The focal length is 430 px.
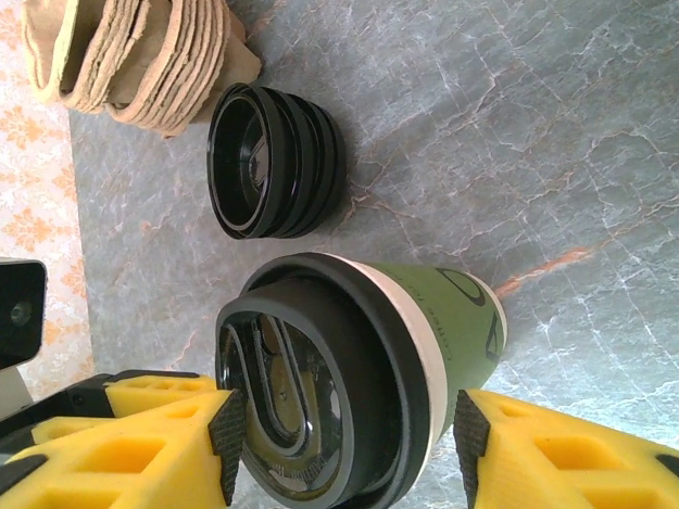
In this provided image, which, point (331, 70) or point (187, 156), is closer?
point (331, 70)

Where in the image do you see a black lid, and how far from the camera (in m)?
(321,406), 0.128 m

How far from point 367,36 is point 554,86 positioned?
4.67 inches

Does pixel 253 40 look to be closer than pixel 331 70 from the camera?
No

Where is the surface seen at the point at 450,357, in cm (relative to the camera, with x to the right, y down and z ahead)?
(3.7, 3.5, 14.3)

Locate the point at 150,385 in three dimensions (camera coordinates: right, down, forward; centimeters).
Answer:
(-8.3, 5.8, 18.8)

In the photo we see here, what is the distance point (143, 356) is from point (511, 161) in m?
0.42

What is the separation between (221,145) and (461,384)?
0.21m

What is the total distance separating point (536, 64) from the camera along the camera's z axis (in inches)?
7.82

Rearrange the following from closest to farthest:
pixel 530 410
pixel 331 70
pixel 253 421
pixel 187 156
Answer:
pixel 530 410, pixel 253 421, pixel 331 70, pixel 187 156

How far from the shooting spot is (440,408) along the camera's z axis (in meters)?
0.13

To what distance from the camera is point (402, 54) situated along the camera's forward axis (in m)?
0.24

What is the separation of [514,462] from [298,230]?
0.691 ft

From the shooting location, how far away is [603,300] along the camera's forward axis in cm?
18.6

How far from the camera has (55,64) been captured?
0.23 metres

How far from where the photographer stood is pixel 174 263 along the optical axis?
0.41 m

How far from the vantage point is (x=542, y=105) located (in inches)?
7.79

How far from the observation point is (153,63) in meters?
0.25
